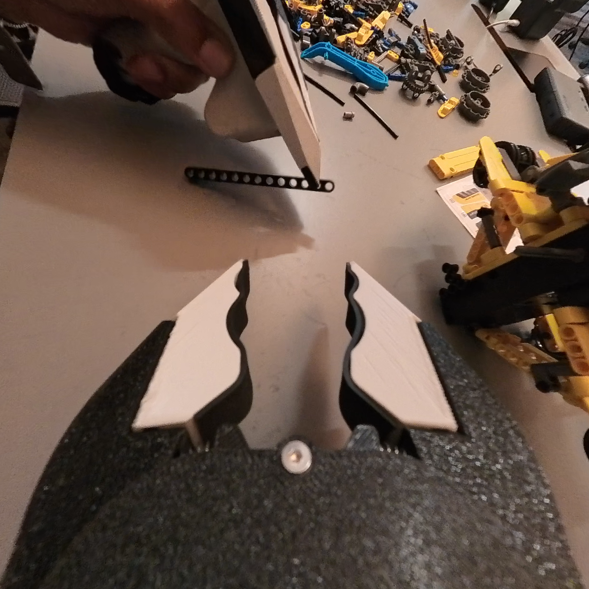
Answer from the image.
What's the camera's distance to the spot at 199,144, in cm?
20.3 cm
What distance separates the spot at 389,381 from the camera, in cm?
7.1 cm
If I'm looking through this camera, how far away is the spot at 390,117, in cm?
27.4 cm
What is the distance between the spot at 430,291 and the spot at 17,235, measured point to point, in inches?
10.5 in
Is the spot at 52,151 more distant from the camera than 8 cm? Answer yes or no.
Yes
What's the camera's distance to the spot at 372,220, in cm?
21.6 cm
